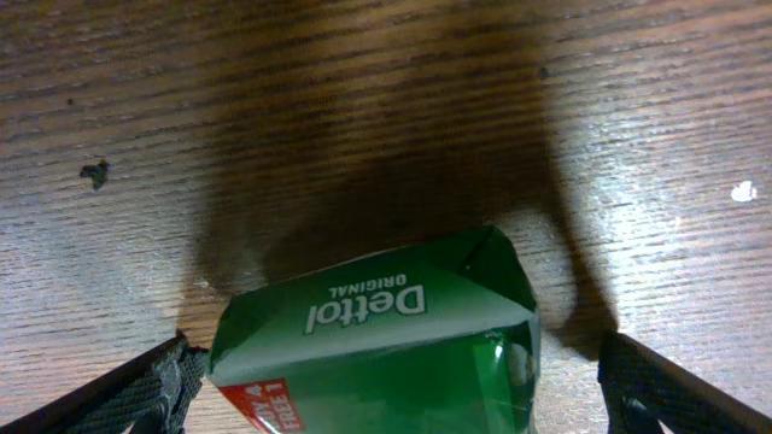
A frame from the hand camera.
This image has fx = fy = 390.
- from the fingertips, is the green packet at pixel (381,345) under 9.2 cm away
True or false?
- true
